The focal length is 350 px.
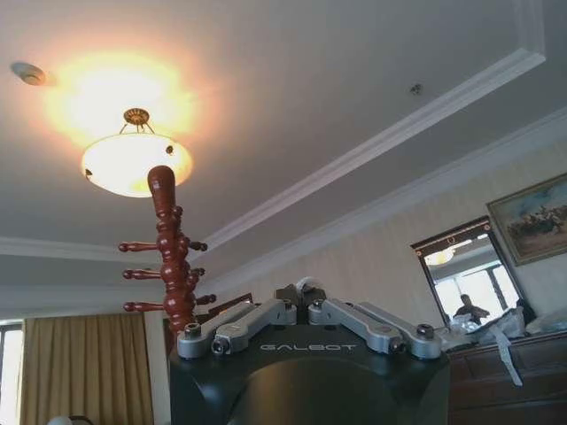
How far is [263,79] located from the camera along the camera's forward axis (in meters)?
2.034

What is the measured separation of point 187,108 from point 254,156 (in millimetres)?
774

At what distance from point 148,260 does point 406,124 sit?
3.157 m

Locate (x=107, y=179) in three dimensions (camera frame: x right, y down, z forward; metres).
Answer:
(-0.928, -0.192, 1.854)

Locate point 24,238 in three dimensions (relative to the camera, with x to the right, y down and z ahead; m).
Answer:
(-2.330, 0.216, 3.122)

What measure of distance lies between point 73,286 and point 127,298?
0.706m

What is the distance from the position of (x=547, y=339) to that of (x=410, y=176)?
1756mm

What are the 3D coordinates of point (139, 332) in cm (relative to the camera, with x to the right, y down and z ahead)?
(-215.1, 180.2, 527.1)

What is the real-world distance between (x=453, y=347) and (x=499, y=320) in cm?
42.3

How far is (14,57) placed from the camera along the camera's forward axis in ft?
5.104

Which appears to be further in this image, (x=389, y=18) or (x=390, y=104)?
(x=390, y=104)

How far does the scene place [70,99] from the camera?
1842 mm

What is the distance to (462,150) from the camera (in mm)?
3237

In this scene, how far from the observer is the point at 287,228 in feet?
13.366

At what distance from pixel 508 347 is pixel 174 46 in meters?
2.974

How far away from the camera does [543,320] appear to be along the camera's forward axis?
99.18 inches

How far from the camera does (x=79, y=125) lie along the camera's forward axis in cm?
202.4

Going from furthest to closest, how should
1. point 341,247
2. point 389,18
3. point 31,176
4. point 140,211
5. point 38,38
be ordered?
point 341,247 → point 140,211 → point 31,176 → point 389,18 → point 38,38

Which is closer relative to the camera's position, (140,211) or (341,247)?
(140,211)

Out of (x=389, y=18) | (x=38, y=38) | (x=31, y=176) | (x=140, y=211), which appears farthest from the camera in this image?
(x=140, y=211)

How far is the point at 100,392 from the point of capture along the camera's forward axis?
464.8 cm

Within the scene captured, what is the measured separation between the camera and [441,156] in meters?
3.253
